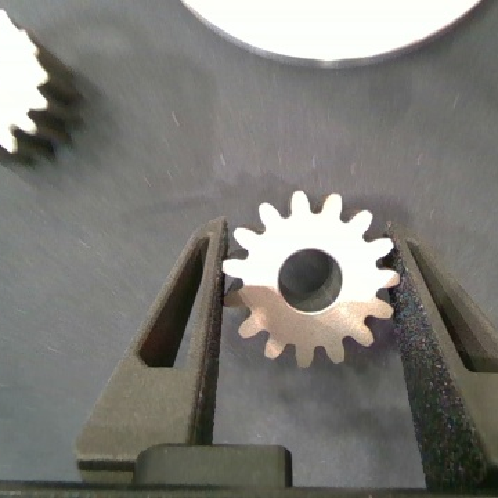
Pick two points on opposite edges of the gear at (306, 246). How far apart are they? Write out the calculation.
True size ≈ 3.8 cm
Opposite edges: (300, 191), (319, 346)
Size in the image = sqrt((319 - 300)^2 + (346 - 191)^2) = 156 px
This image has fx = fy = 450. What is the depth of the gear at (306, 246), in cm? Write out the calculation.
Distance from the camera = focal length * true size / size in the image = 450 * 3.8 / 156 = 11.0 cm
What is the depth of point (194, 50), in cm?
15.3
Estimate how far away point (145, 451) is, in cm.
6.2
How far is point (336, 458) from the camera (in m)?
0.157
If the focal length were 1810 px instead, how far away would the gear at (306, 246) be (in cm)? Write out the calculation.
Distance from the camera = focal length * true size / size in the image = 1810 * 3.8 / 156 = 44.1 cm
